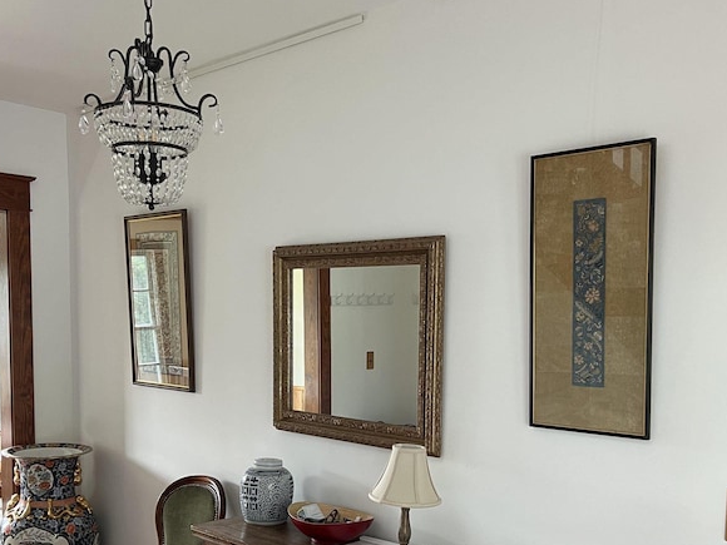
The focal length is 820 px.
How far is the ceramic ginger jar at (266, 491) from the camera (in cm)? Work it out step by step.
Edge pixels: (266, 458), (266, 526)
Physical size ≈ 24.2 cm
Size in the image = 526 − 458 = 68 px
Distance = focal length × physical size / size in the image = 820 × 24.2 / 68 = 291.8 cm
